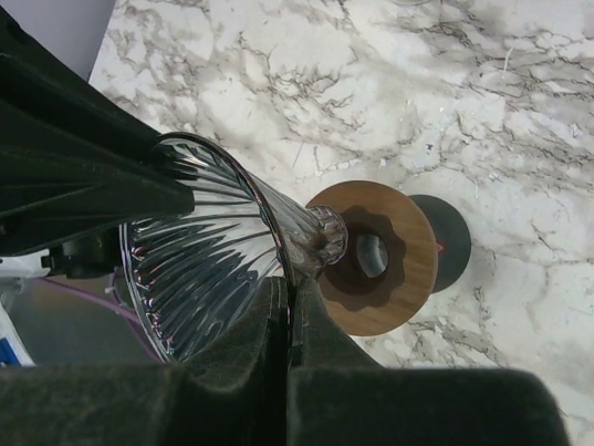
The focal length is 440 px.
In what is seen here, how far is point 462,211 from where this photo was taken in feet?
1.243

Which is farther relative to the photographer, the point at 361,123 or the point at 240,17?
the point at 240,17

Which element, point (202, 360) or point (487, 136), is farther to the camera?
point (487, 136)

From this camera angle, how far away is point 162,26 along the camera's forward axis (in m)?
0.583

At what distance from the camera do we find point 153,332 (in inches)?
7.74

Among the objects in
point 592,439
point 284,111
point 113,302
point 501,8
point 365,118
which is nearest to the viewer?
point 592,439

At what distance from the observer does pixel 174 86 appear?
0.570m

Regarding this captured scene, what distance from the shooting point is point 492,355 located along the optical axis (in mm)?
364

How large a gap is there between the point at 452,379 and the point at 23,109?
17.9 centimetres

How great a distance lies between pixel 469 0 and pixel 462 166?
14.4cm

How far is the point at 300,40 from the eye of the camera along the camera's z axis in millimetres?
467

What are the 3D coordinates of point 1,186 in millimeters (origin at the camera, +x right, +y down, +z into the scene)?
(-106, -13, 158)

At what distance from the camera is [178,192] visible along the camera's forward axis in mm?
178

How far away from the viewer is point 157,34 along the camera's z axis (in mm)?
587

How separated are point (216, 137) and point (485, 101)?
306mm

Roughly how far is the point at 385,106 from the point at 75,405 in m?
0.417

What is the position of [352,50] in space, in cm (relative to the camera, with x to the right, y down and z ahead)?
(5.6, -17.2, 43.4)

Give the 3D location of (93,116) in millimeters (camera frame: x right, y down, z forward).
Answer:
(-77, -40, 167)

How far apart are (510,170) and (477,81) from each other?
0.274ft

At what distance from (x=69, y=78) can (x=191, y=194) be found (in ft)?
0.201

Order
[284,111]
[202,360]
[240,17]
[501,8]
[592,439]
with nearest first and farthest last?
[202,360]
[592,439]
[501,8]
[284,111]
[240,17]

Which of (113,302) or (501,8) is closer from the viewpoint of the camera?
(501,8)

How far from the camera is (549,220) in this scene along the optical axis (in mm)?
342
